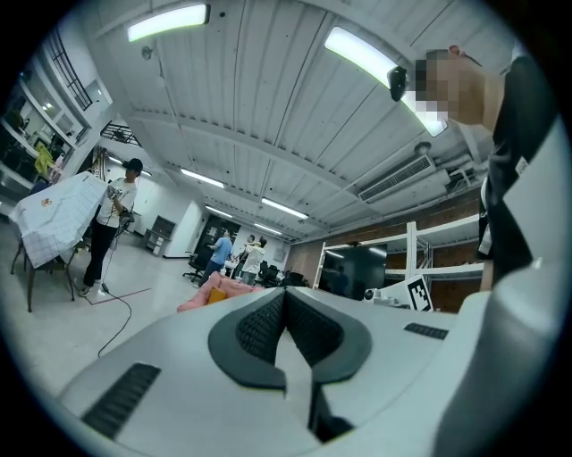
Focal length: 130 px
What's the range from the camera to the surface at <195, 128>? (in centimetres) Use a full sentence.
Looking through the camera, the surface at <195, 128> is about 170.5 cm away.
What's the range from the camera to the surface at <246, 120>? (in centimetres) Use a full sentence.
Looking through the camera, the surface at <246, 120> is about 165.4 cm away.
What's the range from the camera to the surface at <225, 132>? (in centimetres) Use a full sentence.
Looking through the camera, the surface at <225, 132> is about 180.6 cm away.
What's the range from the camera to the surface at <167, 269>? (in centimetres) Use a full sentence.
Looking through the camera, the surface at <167, 269> is about 287.3 cm away.
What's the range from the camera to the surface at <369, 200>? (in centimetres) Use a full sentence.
Looking through the camera, the surface at <369, 200> is about 211.0 cm away.
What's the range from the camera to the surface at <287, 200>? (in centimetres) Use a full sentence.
Looking through the camera, the surface at <287, 200> is about 360.0 cm away.
